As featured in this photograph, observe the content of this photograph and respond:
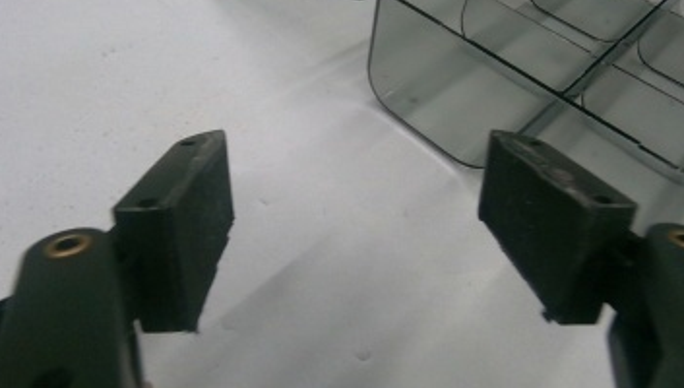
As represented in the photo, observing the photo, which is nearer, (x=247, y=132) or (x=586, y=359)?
(x=586, y=359)

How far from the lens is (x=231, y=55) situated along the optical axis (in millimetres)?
175

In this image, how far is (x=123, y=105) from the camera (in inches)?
6.03

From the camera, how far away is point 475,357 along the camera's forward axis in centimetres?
11.5

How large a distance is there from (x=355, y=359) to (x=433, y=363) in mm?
21

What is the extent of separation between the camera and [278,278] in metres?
0.122

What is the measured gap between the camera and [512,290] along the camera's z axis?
127 mm

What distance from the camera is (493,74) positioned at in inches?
6.62

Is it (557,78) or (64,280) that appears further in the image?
(557,78)

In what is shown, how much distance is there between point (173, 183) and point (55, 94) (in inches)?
4.52

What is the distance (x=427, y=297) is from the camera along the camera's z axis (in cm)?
12.3

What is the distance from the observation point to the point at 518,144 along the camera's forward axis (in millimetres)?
94

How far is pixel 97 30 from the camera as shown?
0.176 meters

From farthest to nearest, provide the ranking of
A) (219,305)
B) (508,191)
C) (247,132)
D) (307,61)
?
(307,61), (247,132), (219,305), (508,191)

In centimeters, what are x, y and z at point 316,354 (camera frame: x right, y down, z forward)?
(-0.7, 4.2, 11.1)

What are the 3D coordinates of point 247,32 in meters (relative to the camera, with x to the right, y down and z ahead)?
(-0.042, -0.072, 0.185)

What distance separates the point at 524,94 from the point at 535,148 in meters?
0.093

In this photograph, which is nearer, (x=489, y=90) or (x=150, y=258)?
(x=150, y=258)

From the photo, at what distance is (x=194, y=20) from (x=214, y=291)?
0.129m

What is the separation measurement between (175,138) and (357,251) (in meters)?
0.075

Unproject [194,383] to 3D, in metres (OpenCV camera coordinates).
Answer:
(-0.037, 0.047, 0.104)

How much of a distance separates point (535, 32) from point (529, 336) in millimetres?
155

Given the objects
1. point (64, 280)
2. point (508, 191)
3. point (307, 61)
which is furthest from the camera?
point (307, 61)
